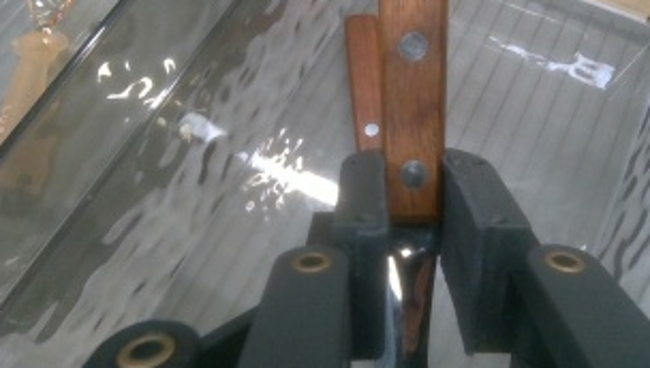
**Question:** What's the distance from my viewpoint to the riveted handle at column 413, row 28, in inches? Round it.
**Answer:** About 3 in from the camera.

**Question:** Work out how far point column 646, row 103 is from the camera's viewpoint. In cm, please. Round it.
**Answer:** It's roughly 20 cm from the lens.

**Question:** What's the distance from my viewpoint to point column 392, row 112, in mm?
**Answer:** It's about 85 mm away.

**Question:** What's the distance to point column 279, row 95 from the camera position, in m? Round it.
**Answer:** Approximately 0.21 m.

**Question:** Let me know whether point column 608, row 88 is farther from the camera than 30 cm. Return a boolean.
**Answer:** False

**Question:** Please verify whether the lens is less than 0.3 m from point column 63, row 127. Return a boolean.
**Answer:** True

